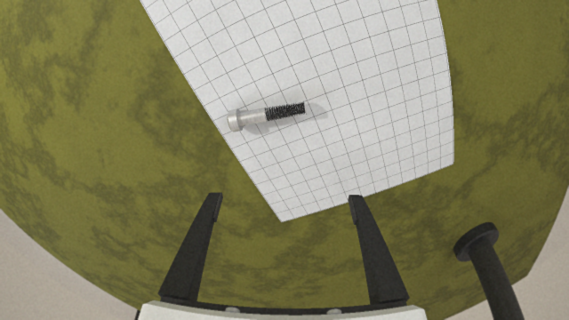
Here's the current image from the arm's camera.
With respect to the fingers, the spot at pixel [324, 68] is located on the right.
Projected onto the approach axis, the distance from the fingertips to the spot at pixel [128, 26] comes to 9 cm.
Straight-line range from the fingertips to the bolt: 8 cm.
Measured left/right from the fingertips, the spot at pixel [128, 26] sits 13 cm left.
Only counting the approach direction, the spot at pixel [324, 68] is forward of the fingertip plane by 9 cm.
